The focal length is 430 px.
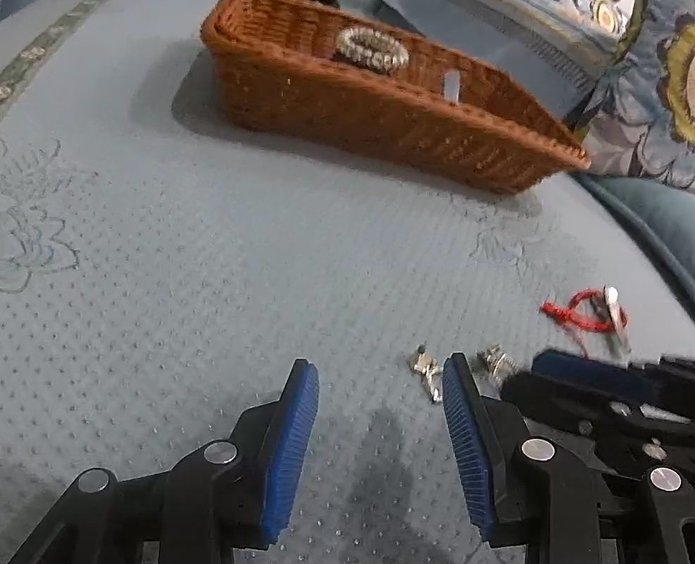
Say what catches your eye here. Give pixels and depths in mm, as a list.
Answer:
- blue pillow (686,248): 383 mm
- floral pillow (686,79): 366 mm
- earring (424,366): 169 mm
- basket (384,114): 242 mm

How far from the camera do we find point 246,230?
0.191 metres

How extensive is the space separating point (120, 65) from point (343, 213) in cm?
22.5

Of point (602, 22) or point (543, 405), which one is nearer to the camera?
point (543, 405)

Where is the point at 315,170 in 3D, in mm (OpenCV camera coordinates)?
(-19, -64, 246)

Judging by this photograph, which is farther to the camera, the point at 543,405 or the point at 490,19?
the point at 490,19

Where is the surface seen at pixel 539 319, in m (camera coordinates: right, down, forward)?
(0.103, 0.021, 0.217)

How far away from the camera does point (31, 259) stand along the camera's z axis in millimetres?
138

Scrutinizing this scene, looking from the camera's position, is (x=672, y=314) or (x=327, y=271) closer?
(x=327, y=271)

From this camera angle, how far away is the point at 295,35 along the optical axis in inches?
13.36

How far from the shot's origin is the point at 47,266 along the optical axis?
13.9 centimetres

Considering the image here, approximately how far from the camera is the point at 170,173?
201 millimetres

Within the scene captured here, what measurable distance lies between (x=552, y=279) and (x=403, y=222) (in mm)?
105

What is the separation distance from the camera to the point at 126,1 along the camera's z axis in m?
0.435

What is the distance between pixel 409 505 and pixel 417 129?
0.212m

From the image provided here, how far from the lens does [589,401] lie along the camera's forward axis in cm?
13.3

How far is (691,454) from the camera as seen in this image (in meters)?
0.089

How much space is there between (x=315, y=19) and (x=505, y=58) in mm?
422
